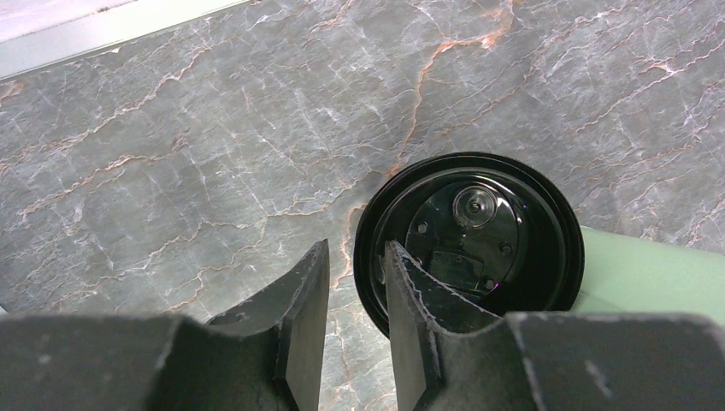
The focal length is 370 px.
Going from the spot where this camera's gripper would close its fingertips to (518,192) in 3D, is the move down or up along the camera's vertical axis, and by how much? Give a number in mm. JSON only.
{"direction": "up", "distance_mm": 23}

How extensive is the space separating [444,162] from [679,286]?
0.295ft

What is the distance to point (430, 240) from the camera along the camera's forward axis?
0.520 ft

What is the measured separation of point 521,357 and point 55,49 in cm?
28.8

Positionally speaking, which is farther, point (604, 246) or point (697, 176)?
point (697, 176)

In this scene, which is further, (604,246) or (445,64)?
(445,64)

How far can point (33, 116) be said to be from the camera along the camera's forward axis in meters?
0.218

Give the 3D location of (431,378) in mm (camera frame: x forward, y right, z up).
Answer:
(63, 12, -29)

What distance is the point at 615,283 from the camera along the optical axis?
14.2 cm

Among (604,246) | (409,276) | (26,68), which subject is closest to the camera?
(409,276)

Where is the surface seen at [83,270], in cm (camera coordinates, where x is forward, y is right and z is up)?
(22.4, -17.0, -3.9)

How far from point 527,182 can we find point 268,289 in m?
0.107

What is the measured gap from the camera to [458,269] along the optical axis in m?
0.160

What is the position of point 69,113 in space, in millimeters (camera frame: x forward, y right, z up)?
(218, -174, 56)

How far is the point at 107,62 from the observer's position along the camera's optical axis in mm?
217

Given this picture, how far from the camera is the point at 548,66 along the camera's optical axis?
0.227 m

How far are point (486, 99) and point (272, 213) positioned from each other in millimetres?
149

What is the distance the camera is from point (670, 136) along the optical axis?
23.3 cm

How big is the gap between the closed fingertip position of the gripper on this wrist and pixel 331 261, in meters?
0.083

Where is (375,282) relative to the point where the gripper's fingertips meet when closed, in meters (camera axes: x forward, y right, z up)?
(0.003, 0.008, -0.014)

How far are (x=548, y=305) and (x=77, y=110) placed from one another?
0.272 metres

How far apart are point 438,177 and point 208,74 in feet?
0.514

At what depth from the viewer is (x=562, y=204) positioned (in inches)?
5.59

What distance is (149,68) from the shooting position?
0.717ft

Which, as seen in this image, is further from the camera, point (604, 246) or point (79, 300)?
point (79, 300)

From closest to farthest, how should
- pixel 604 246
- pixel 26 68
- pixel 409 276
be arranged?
1. pixel 409 276
2. pixel 604 246
3. pixel 26 68

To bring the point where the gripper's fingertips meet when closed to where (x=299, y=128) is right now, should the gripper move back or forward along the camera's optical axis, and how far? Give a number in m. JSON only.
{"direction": "forward", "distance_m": 0.074}
